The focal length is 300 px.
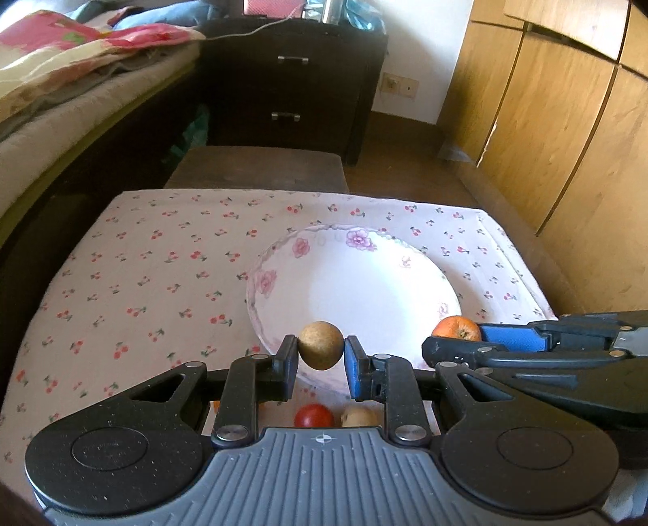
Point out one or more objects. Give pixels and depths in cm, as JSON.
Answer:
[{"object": "pale tan fruit", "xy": [357, 416], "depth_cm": 18.2}, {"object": "cherry-print cloth", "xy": [134, 262], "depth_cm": 27.2}, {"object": "plate", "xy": [259, 312], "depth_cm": 22.6}, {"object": "small tan-brown round fruit", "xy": [320, 344], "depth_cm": 14.2}, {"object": "red fruit", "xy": [314, 416], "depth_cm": 18.1}]

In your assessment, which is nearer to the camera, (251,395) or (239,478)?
(239,478)

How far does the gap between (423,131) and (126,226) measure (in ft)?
4.535

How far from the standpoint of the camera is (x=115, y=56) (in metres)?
0.311

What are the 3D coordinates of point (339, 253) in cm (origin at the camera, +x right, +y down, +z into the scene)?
(1.6, -2.1, 30.9)

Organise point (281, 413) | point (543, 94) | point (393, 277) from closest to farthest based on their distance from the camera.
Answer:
point (281, 413) → point (393, 277) → point (543, 94)

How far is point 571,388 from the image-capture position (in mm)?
69

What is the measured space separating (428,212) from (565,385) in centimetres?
36.6

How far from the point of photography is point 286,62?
748 mm

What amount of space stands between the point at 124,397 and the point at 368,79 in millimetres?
1011

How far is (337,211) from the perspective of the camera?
0.379m

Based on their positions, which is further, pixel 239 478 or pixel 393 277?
pixel 393 277

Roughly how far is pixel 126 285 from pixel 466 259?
38.8 centimetres

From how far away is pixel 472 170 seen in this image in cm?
105.3

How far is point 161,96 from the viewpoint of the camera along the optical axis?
51.1cm

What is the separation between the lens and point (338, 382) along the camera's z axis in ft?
0.668

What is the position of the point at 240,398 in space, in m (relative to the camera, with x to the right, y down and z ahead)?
(-0.023, 0.034, 0.076)

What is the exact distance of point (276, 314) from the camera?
0.797 feet
